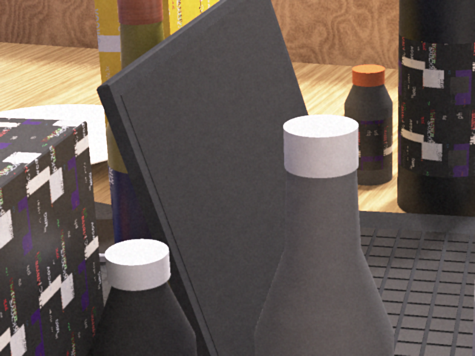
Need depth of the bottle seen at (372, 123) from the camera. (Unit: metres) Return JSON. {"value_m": 1.01}
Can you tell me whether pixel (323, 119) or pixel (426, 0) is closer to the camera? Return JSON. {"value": "pixel (323, 119)"}
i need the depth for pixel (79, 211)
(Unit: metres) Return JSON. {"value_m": 0.52}
